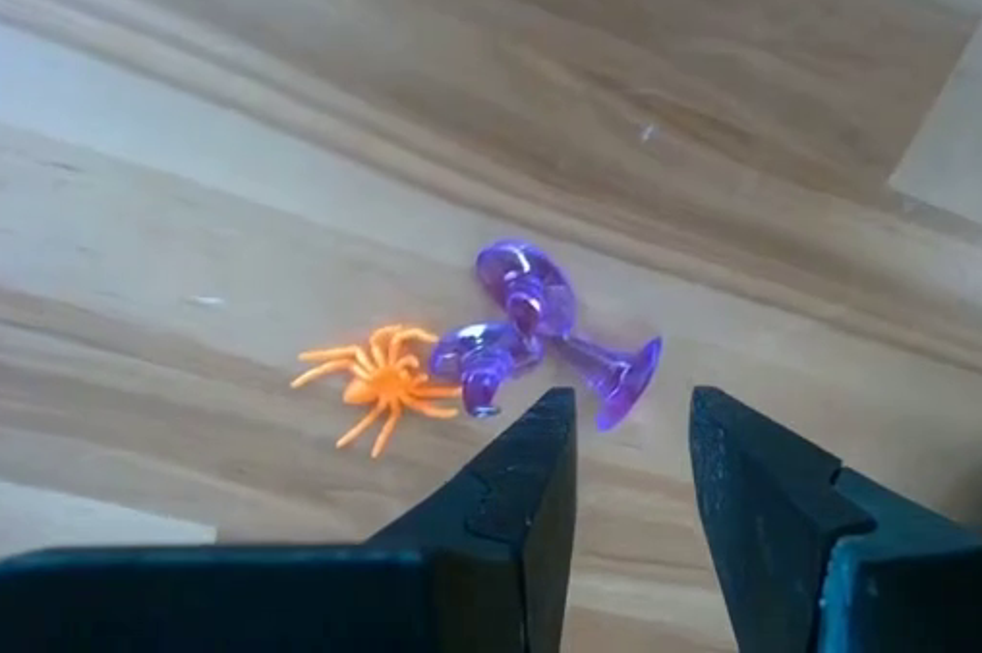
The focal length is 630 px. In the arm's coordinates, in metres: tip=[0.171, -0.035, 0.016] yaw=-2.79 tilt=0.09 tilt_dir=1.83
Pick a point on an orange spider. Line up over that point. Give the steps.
Orange spider: at (387, 385)
Going straight down, the gripper lands at: (632, 330)
Gap right in the image ≈ -0.053 m
Gap up in the image ≈ -0.011 m
Image right, in the arm's axes = (cos(yaw), sin(yaw)) = (cos(-2.79), sin(-2.79)) = (-0.939, -0.344)
Image up, in the arm's axes = (-sin(yaw), cos(yaw)) = (0.344, -0.939)
Move = gap right × image right + gap up × image up = -0.053 × (-0.939, -0.344) + (-0.011) × (0.344, -0.939) = (0.046, 0.029) m
Target = tip + move = (0.171, -0.035) + (0.046, 0.029) = (0.217, -0.006) m
Length of the move = √(0.046² + 0.029²) = 0.054 m
Lined up before moving (within 0.02 m)? 0.054 ≥ 0.02, so no
